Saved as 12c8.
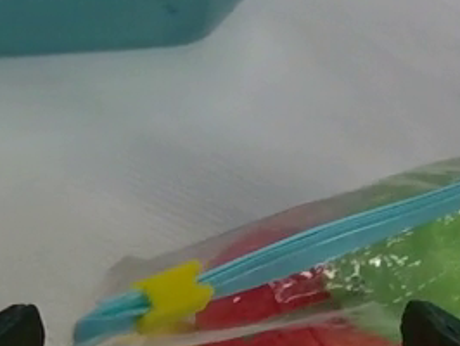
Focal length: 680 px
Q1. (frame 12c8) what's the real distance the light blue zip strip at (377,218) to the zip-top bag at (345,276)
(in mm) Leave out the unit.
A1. 16

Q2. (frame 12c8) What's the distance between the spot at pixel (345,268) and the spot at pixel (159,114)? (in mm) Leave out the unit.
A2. 216

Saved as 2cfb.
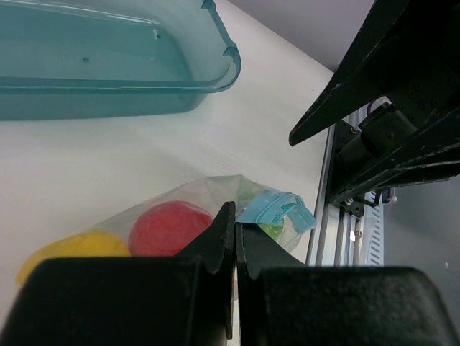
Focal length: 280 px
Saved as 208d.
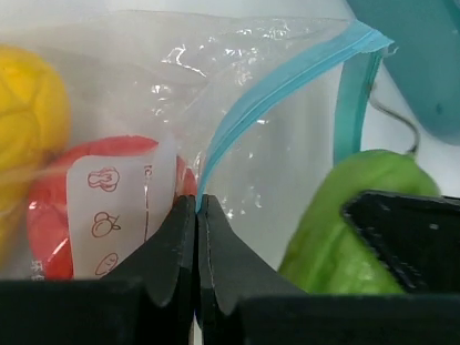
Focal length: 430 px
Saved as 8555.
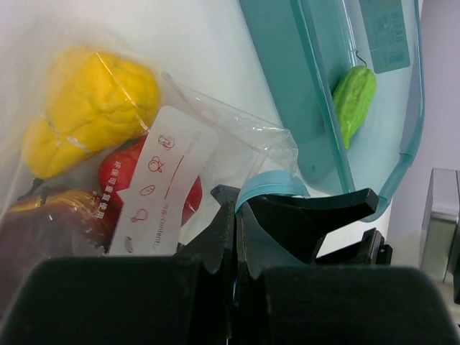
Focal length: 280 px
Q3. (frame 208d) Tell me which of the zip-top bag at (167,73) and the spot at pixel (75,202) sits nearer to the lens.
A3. spot at pixel (75,202)

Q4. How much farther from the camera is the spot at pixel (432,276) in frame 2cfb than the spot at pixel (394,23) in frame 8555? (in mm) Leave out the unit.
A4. 88

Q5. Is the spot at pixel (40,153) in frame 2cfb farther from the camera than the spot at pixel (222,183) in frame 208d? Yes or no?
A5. yes

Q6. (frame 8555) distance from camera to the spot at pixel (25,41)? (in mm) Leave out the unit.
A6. 166

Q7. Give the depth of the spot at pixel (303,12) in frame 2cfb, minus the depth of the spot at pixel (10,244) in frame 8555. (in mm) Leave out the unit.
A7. 461

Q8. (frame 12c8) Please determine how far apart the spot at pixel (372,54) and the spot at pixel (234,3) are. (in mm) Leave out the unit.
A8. 136

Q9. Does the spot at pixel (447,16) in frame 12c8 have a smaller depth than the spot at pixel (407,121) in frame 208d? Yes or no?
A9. no

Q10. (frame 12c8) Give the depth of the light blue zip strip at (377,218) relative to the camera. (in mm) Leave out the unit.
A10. 157

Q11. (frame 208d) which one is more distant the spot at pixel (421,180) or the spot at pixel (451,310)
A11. spot at pixel (421,180)

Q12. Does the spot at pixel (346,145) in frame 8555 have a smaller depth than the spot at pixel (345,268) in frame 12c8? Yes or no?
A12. no

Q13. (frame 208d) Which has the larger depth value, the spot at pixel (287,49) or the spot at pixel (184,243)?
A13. spot at pixel (287,49)

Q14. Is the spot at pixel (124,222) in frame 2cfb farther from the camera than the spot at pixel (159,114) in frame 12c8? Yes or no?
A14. no

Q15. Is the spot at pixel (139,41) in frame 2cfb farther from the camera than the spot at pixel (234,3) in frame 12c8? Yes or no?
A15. yes

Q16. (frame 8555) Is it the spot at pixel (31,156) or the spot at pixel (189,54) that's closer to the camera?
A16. spot at pixel (31,156)

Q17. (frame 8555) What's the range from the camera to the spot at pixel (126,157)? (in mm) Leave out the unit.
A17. 174

